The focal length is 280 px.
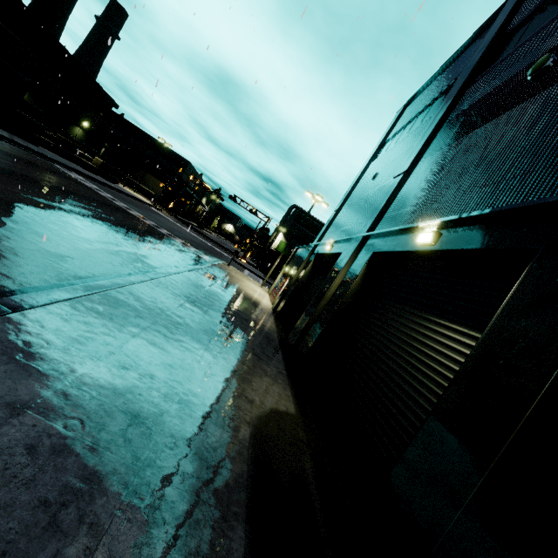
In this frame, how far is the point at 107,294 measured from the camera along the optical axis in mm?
5980

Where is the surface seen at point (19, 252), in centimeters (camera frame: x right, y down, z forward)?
(-556, -57, 598)

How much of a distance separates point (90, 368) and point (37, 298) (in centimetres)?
168

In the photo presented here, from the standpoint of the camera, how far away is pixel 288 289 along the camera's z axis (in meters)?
17.3

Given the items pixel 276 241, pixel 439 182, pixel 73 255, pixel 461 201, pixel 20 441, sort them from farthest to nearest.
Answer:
pixel 276 241 → pixel 73 255 → pixel 439 182 → pixel 461 201 → pixel 20 441

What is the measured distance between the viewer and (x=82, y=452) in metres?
2.62

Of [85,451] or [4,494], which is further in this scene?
[85,451]

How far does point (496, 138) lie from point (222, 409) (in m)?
7.48

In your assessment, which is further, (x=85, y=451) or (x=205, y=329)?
(x=205, y=329)

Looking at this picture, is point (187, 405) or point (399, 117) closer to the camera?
point (187, 405)

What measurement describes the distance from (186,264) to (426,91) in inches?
628

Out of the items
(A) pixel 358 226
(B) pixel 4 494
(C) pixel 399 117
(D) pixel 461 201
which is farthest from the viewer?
(C) pixel 399 117

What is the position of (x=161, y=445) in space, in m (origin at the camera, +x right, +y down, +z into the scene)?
(-1.35, 1.93, 3.22)

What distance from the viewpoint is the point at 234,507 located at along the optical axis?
304 cm

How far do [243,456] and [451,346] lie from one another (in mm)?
3413

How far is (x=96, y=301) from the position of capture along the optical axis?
17.8 feet

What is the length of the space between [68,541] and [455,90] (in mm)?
13349

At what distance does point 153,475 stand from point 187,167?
63.0 meters

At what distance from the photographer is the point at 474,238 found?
4.57 meters

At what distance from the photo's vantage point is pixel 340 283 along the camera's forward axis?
931 cm

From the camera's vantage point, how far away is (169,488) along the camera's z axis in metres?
2.80

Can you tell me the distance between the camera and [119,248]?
1080 cm

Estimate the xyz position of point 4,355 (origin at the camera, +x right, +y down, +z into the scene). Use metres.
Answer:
(-3.04, 0.85, 3.09)
